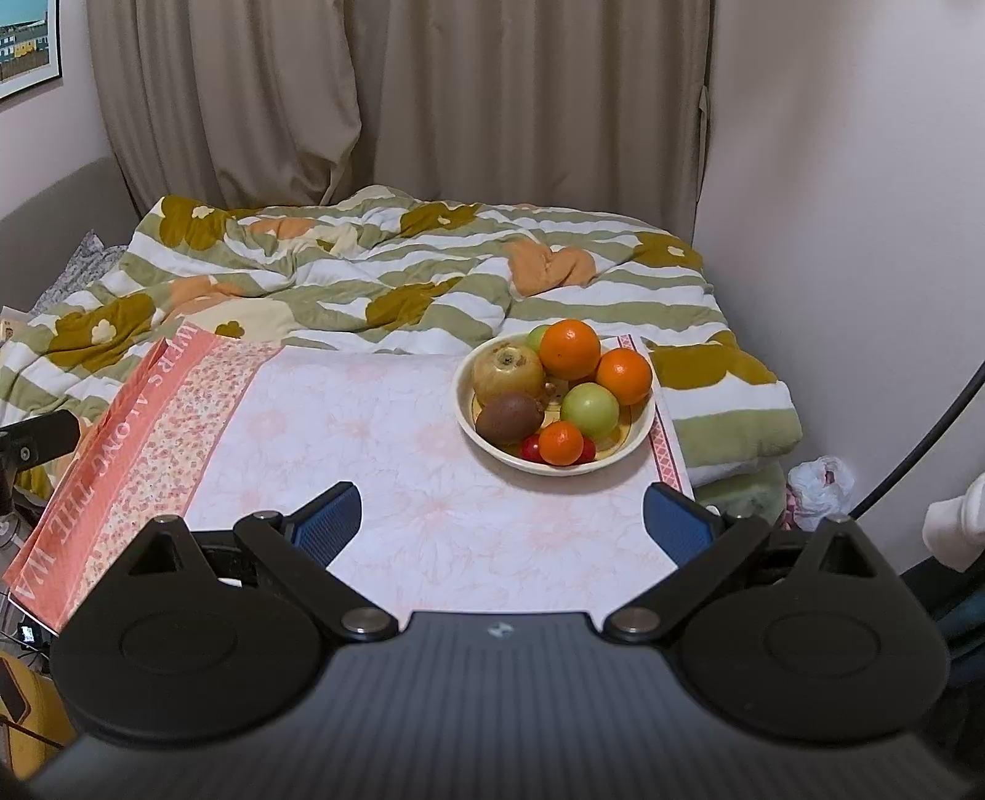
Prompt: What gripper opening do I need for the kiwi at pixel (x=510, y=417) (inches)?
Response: I'd say 2.2 inches.

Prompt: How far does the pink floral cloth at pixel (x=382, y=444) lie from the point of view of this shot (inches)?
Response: The camera is 17.2 inches from the pink floral cloth at pixel (x=382, y=444).

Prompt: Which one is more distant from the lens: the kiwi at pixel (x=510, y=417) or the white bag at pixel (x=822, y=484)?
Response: Looks like the white bag.

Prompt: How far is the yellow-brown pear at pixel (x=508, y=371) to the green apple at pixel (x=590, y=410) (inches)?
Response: About 3.3 inches, straight-line.

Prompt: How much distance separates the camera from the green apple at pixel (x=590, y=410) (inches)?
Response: It's 16.1 inches away.

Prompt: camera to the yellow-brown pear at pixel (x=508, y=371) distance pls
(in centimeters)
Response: The camera is 42.9 centimeters from the yellow-brown pear at pixel (x=508, y=371).

